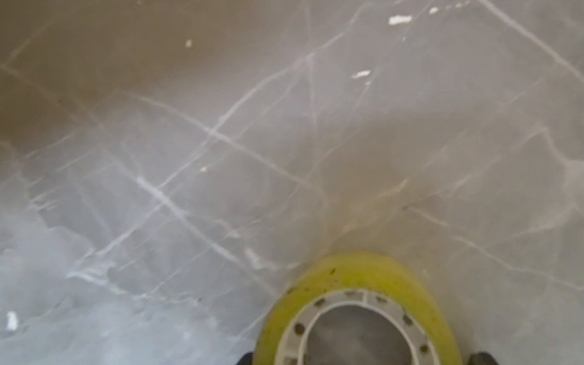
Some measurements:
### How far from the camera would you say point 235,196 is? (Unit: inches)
4.1 in or so.

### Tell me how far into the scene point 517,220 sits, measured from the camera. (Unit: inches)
The depth is 3.6 in.

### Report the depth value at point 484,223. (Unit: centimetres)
Estimated at 9.2 cm.

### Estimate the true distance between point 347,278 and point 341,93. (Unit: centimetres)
About 4.5 cm.

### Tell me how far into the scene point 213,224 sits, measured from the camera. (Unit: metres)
Somewhere near 0.106 m.

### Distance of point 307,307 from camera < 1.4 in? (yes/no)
No

